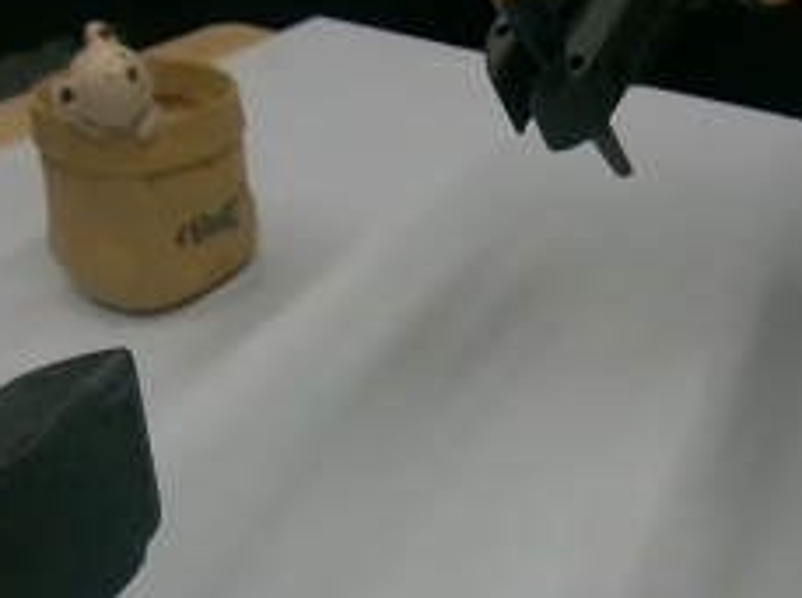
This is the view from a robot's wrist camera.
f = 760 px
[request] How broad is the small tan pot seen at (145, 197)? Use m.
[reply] That'd be about 0.075 m.
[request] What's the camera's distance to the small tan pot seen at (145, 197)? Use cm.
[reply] The depth is 28.1 cm.
